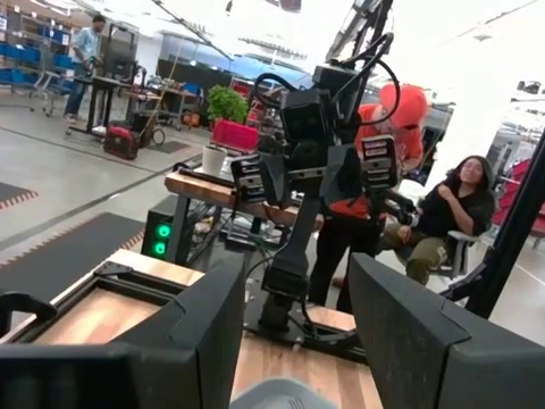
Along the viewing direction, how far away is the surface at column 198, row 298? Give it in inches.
3 inches.
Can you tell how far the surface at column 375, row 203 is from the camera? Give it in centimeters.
188 centimeters.
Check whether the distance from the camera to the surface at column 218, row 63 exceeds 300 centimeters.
Yes.
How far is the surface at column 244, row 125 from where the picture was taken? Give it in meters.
2.19 meters.
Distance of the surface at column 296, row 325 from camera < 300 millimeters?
No.
